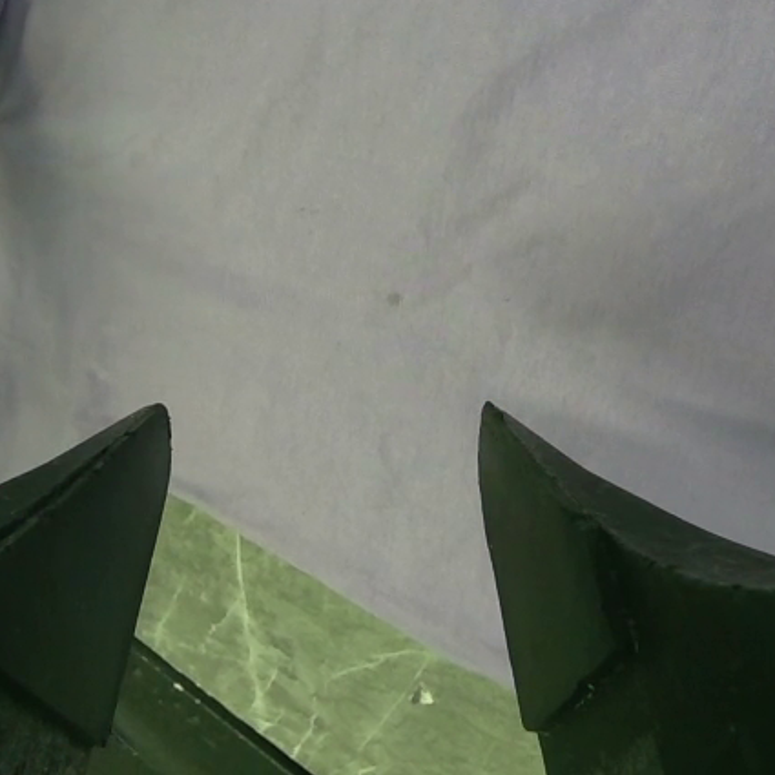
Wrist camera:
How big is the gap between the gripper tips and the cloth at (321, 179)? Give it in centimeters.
Approximately 10.4 cm.
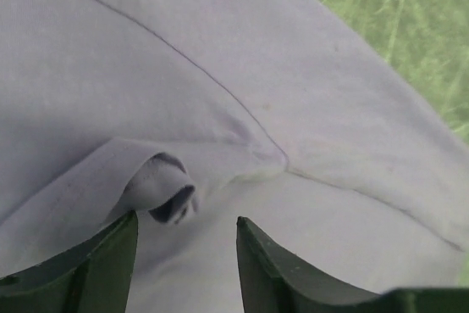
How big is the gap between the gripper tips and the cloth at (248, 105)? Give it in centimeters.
Approximately 9.4 cm.
